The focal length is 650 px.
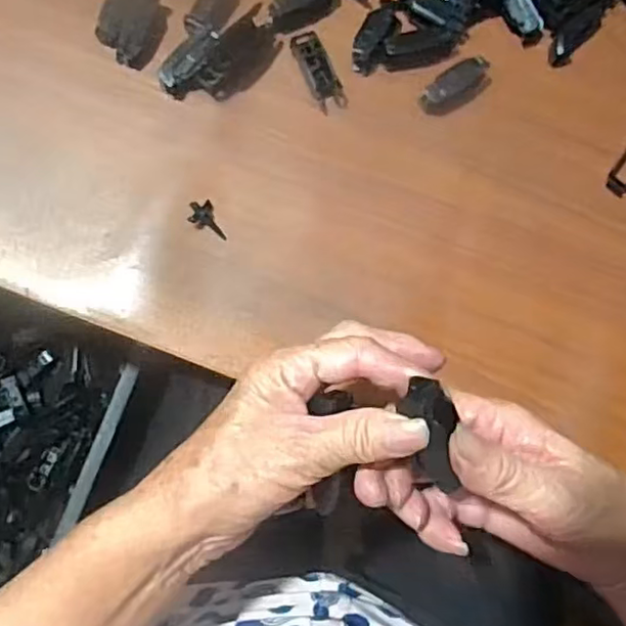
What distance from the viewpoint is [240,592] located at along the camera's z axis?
433mm

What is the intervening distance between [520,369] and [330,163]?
181mm

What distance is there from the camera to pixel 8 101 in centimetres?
40.4

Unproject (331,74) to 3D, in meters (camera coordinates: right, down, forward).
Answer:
(0.012, -0.154, 0.423)

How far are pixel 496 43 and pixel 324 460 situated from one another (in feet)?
1.081

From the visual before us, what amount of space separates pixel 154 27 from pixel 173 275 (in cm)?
16.0

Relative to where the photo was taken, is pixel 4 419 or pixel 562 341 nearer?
pixel 562 341

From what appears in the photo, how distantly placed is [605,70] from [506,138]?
0.092m

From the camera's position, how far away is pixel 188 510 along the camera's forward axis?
25.9 cm

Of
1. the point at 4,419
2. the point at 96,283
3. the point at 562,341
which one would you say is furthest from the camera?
the point at 4,419

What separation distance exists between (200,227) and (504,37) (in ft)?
0.812

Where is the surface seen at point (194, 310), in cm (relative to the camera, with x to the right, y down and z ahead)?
(-7.2, -0.2, 39.5)

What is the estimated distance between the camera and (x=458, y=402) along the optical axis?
0.289 m

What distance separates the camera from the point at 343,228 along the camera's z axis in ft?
1.371

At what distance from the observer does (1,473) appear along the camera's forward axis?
2.341 feet

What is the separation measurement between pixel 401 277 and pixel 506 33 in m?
0.190

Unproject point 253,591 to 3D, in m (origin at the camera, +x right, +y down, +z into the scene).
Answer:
(-0.040, 0.186, 0.435)

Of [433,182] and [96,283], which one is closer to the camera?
[96,283]

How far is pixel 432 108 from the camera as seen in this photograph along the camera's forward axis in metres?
0.436

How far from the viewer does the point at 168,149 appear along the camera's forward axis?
0.407 metres

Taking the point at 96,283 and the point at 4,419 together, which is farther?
the point at 4,419

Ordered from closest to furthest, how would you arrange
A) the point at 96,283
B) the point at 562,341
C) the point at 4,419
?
the point at 96,283 → the point at 562,341 → the point at 4,419

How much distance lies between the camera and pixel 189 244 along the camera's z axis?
1.313 ft
